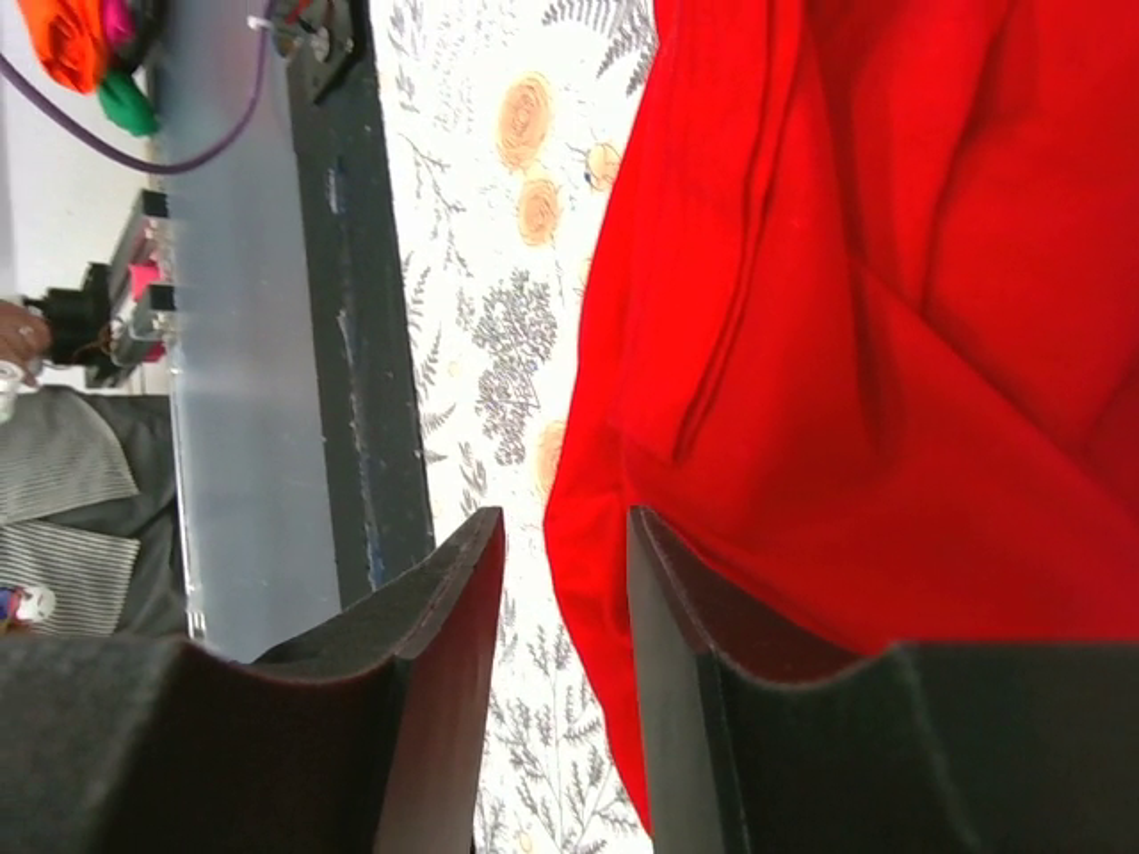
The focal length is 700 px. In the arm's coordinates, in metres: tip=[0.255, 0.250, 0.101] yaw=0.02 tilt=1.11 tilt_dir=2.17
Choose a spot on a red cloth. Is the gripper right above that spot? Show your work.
Red cloth: at (860, 369)
Spot straight below the gripper: (781, 495)
Offset right in the image ≈ 0.045 m
Offset up in the image ≈ 0.032 m
Image right, in the arm's axes = (cos(yaw), sin(yaw)) = (cos(0.02), sin(0.02)) = (1.000, 0.020)
Image up, in the arm's axes = (-sin(yaw), cos(yaw)) = (-0.020, 1.000)
Move = offset right * image right + offset up * image up = 0.045 * (1.000, 0.020) + 0.032 * (-0.020, 1.000) = (0.044, 0.033) m
New position = tip + move = (0.255, 0.250) + (0.044, 0.033) = (0.299, 0.283) m
Distance to move = sqrt(0.044^2 + 0.033^2) = 0.055 m
Lined up (within 0.02 m)? 0.055 >= 0.02, so no
